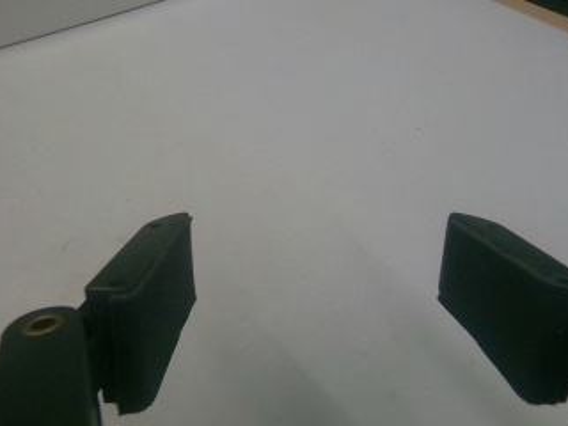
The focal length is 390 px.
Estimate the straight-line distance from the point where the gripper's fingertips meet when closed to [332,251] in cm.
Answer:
6.5

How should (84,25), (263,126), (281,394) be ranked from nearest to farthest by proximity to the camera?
(281,394) → (263,126) → (84,25)

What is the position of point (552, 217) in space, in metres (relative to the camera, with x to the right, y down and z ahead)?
(0.140, 0.002, 0.203)

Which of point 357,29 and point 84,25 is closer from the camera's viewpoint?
point 84,25

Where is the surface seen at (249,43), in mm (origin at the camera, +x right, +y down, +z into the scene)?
(-26, -128, 289)

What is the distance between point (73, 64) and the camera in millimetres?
250

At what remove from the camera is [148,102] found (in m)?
0.232

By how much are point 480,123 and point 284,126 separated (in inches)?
5.07

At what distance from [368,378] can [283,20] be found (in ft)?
0.934

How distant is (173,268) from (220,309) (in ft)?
0.245

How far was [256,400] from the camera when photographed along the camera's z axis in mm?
131

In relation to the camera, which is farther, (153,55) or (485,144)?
(153,55)

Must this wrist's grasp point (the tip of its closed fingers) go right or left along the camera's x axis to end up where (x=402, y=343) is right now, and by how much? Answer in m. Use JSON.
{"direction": "right", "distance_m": 0.040}

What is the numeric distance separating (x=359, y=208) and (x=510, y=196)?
87 millimetres

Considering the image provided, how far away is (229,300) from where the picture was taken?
0.505ft

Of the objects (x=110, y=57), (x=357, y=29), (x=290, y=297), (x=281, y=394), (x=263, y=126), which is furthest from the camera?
(x=357, y=29)

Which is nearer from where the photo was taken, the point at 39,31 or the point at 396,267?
the point at 396,267

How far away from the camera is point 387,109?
251mm

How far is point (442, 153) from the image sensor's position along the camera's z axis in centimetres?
22.8

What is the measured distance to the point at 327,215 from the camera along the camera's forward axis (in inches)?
7.40

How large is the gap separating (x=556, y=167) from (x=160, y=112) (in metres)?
0.236

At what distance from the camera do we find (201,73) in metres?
0.257

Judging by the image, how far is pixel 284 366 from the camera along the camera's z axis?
0.140m

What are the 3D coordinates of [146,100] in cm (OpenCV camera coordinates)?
(-8.4, -6.9, 23.3)

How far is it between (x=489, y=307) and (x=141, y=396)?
7.3 centimetres

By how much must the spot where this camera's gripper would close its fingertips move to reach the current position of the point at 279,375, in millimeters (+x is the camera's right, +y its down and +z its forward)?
(-8, 52, 25)

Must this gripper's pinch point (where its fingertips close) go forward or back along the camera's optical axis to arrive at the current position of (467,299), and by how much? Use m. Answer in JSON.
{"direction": "back", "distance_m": 0.022}
